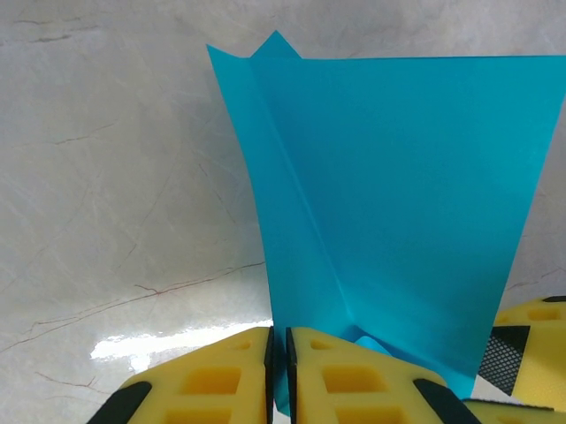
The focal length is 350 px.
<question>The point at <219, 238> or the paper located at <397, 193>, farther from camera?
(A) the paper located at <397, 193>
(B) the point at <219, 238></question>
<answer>(B) the point at <219, 238></answer>
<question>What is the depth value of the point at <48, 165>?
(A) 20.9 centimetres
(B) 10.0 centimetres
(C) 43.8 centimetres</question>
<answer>(B) 10.0 centimetres</answer>
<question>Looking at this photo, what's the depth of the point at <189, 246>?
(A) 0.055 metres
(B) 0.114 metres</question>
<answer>(B) 0.114 metres</answer>
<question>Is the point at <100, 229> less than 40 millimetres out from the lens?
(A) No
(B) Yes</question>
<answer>(A) No</answer>
